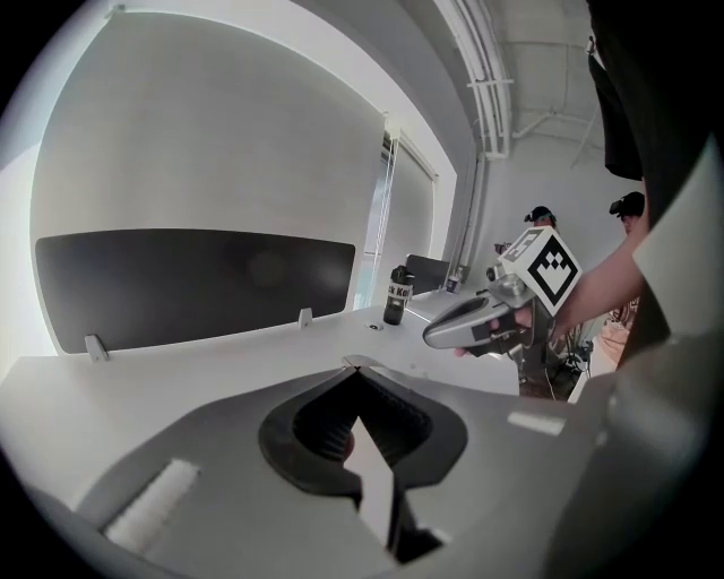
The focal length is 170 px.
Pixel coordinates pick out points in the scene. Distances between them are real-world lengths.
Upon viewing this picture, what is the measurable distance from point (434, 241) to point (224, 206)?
1.437 metres

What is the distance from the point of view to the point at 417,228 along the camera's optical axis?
1190 millimetres

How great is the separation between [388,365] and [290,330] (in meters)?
0.271

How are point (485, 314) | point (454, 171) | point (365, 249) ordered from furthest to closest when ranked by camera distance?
point (454, 171) → point (365, 249) → point (485, 314)

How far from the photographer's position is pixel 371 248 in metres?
0.948

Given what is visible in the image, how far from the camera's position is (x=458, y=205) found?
1.378 metres

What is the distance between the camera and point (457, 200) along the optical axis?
4.319 feet

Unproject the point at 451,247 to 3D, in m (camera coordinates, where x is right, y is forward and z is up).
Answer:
(0.905, 1.509, 0.395)

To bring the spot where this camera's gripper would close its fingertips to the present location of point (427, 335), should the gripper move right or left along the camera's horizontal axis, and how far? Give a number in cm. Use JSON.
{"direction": "right", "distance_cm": 7.4}

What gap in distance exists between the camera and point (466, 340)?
164 mm

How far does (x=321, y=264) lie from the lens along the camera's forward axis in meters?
0.454

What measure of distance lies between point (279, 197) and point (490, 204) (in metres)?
2.760

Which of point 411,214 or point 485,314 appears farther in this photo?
point 411,214

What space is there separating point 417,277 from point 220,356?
904mm

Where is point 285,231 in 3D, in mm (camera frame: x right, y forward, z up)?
(-235, 512, 183)

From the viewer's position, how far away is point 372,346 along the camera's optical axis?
1.449ft

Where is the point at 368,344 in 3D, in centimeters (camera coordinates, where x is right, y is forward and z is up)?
(2.7, 45.0, -15.4)

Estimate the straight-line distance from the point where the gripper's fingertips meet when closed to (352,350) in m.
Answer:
0.319

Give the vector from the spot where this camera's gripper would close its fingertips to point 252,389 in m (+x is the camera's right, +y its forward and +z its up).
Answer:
(-0.187, 0.128, -0.120)

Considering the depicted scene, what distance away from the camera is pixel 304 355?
1.176 ft

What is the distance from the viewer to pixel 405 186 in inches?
37.63

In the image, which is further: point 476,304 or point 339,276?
point 339,276

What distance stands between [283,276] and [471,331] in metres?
0.380

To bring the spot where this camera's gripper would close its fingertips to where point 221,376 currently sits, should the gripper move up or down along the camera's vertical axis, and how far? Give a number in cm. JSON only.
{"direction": "down", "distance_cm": 10.7}

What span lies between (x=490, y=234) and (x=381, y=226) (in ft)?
6.943

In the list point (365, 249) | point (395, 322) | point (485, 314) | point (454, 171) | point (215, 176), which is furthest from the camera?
point (454, 171)

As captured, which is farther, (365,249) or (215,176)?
(365,249)
